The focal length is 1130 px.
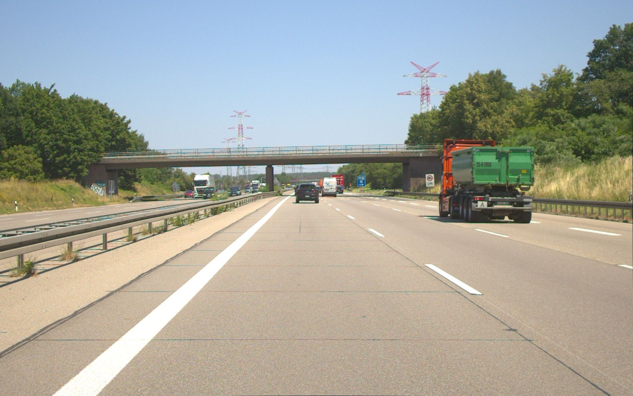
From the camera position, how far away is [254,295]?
605 inches

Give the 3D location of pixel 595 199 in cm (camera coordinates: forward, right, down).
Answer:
(5717, 1420, 29)

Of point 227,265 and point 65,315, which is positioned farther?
point 227,265

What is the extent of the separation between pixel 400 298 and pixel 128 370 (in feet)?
21.6

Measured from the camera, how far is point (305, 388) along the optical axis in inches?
334

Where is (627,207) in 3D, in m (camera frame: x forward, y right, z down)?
(51.32, 14.21, 0.62)

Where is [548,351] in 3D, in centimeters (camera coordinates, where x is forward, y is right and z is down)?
(1039, 215, 144)

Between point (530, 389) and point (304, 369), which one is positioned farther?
point (304, 369)

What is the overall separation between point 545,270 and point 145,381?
12.7 meters

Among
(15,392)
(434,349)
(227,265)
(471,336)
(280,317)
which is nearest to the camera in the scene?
(15,392)

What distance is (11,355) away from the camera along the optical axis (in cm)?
996

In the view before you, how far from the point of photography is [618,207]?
5729 cm

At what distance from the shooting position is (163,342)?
1091 cm

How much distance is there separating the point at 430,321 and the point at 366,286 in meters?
4.28

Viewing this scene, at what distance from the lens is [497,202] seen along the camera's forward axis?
45496mm

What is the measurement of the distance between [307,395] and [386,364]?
1.66 metres

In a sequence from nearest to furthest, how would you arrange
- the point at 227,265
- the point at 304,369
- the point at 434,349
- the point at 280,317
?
the point at 304,369 → the point at 434,349 → the point at 280,317 → the point at 227,265

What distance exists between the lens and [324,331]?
11.7 m

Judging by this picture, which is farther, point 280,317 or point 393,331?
point 280,317

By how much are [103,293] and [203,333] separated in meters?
4.43

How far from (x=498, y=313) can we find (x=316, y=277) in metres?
5.28

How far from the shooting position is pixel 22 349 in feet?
33.5

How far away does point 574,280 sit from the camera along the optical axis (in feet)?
60.3
